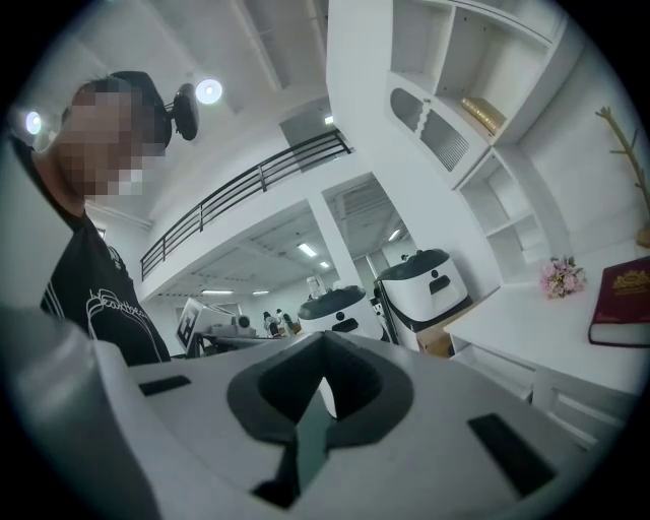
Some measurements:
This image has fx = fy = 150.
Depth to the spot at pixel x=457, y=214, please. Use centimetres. Approx. 86.4 centimeters.
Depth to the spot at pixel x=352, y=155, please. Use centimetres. Approx. 204.6 centimeters.
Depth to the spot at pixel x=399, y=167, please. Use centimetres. Approx. 129.5 centimeters.
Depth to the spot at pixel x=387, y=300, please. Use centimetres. Approx. 113.5 centimeters.
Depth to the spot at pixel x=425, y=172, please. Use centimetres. Approx. 100.0 centimeters.
